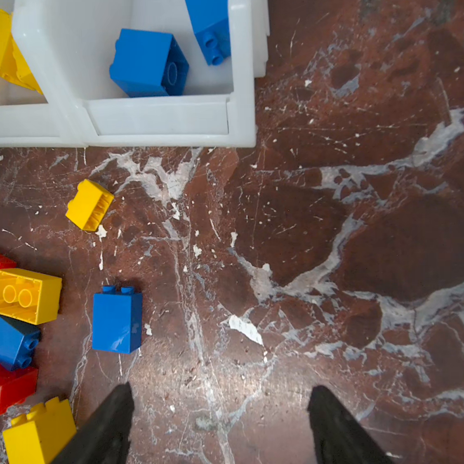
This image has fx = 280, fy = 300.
**Question:** Which way, right or left, should a helper shove the blue brick seen at <11, 337>, as seen by the camera, so the gap between it and the gripper shrinks?
**Answer:** Right

**Question:** A vertical partition drawn in the image halfway between the yellow brick seen at <88, 206> and the blue brick seen at <11, 337> splits the picture in two. Which part holds the blue brick seen at <11, 337>: right or left?
**Answer:** Left

**Question:** Seen from the camera, to align the gripper with the blue lego seen at <149, 70>, should I move the gripper left or right?
**Answer:** Left

